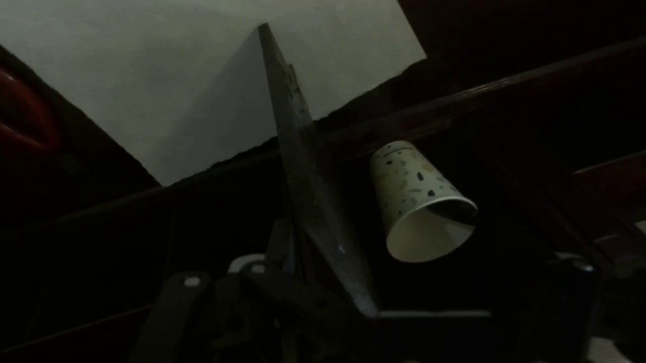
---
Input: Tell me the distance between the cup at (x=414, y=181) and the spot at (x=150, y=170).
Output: 26.2 cm
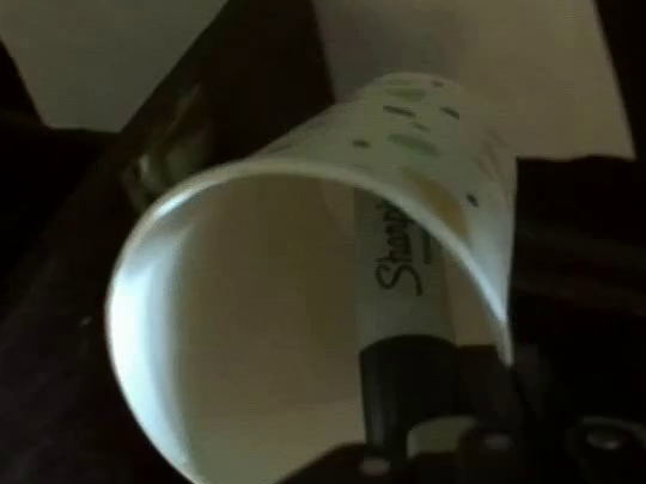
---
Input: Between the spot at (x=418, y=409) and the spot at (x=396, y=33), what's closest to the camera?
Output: the spot at (x=418, y=409)
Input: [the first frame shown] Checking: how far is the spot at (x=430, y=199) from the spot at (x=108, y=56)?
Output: 29.1 cm
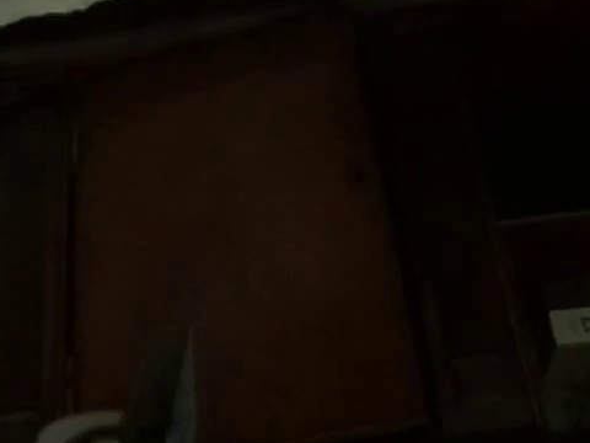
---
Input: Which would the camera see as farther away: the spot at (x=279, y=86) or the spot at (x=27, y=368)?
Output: the spot at (x=279, y=86)
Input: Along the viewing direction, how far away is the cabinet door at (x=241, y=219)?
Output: 41.9 cm
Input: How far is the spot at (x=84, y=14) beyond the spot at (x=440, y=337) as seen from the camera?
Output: 6.3 cm
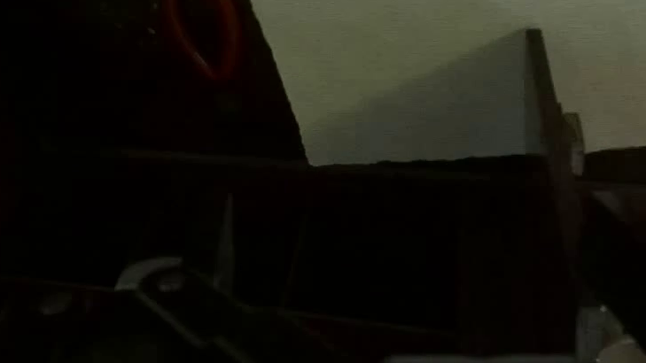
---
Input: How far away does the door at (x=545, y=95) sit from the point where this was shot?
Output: 36.1 cm
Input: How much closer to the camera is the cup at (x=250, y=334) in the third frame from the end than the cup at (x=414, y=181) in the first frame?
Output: 13.7 cm
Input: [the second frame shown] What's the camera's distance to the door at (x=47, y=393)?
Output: 23.5 cm
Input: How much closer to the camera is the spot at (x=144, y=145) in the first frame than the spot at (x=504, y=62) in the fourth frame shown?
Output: 7.8 cm
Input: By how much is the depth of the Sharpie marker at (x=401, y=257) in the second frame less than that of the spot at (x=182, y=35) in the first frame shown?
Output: 12.0 cm
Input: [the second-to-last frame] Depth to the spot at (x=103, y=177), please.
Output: 44.4 cm
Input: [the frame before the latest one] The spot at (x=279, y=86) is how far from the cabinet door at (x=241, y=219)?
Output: 7.9 cm
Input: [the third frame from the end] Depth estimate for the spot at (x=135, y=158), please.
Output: 25.9 cm
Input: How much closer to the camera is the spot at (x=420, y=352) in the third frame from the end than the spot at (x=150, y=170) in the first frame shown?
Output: 21.7 cm
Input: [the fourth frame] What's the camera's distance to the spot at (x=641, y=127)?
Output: 45.1 cm
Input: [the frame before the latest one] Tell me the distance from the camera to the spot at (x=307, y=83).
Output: 45.5 cm
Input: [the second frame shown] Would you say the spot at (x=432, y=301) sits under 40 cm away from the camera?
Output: yes
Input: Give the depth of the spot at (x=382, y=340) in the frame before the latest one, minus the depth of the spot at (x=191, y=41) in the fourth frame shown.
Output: -8.3 cm
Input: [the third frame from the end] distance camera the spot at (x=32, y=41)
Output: 43.6 cm
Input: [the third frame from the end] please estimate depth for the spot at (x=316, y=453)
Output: 20.0 cm
